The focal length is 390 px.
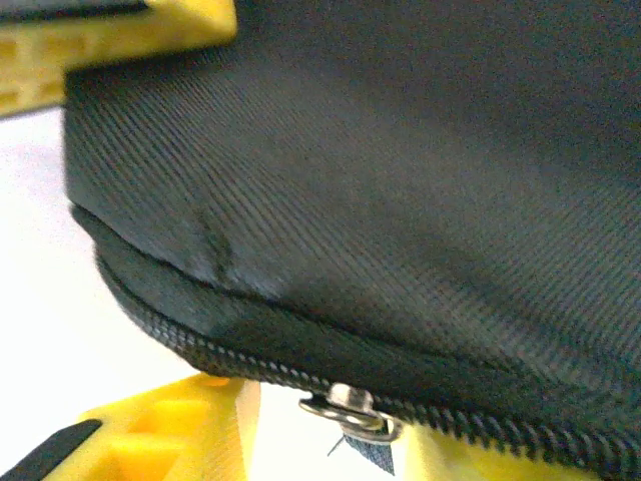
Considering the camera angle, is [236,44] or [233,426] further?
[236,44]

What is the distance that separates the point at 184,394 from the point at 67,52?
2.44 inches

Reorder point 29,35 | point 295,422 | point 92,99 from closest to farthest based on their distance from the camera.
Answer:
point 29,35 → point 92,99 → point 295,422

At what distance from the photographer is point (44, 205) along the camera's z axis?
0.157m

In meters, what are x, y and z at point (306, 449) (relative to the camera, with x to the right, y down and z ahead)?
(-0.004, 0.076, 0.142)

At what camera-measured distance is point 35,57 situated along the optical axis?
5.9cm

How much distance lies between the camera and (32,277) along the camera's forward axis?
0.154m

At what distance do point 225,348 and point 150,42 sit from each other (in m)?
0.057

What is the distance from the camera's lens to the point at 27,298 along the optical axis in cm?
15.3

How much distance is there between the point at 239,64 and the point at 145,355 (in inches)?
4.44

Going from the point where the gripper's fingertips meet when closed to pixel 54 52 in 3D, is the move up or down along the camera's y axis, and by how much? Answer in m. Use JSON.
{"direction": "up", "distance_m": 0.063}

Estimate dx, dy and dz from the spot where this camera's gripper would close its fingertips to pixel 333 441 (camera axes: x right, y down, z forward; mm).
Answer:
(4, 39, 48)

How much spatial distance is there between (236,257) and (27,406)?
0.465 ft

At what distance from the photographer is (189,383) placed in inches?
3.08

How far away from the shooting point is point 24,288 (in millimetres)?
153

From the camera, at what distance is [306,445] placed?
0.465 feet

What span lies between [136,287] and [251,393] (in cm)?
3.2

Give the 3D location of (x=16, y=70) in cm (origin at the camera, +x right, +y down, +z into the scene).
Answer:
(-4.7, -2.6, 6.0)

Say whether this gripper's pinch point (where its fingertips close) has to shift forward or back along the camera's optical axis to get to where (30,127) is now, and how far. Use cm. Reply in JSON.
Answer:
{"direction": "forward", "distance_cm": 6.7}

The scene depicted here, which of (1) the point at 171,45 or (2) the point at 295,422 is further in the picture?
(2) the point at 295,422

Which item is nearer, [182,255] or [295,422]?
[182,255]

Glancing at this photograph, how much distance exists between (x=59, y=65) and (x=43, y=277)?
0.119 meters

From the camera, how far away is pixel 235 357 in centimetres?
6.6

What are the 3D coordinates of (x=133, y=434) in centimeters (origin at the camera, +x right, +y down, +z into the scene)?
(-2.9, 3.1, 6.1)

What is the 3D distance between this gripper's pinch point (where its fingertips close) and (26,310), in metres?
0.130

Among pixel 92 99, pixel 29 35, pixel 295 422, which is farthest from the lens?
pixel 295 422

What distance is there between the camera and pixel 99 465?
5.4 cm
